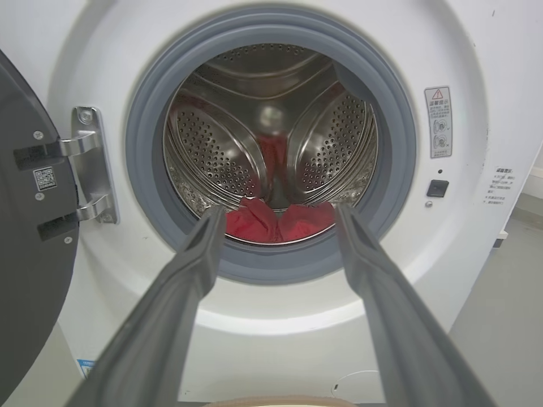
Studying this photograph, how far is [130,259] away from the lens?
0.400 meters

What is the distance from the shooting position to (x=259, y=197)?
0.779m

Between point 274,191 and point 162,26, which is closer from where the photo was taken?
point 162,26

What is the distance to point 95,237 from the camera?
37.5 centimetres

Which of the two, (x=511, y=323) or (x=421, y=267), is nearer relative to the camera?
(x=421, y=267)

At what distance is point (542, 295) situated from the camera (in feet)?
2.720

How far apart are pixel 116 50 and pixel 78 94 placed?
65 mm

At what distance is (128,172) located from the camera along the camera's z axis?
1.123 feet

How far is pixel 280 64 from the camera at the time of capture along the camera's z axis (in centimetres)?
60.8

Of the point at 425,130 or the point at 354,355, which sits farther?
the point at 354,355

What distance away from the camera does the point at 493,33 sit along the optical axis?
24.6cm

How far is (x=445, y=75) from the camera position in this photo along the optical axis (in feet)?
0.923

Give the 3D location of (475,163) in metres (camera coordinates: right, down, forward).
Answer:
(0.242, -0.048, 0.315)

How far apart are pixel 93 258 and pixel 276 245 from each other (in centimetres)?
26.7

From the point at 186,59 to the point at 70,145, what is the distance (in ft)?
0.482

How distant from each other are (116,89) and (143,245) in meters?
0.202

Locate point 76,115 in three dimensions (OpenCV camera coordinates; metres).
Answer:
(-0.211, -0.096, 0.306)

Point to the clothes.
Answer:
[276, 223]
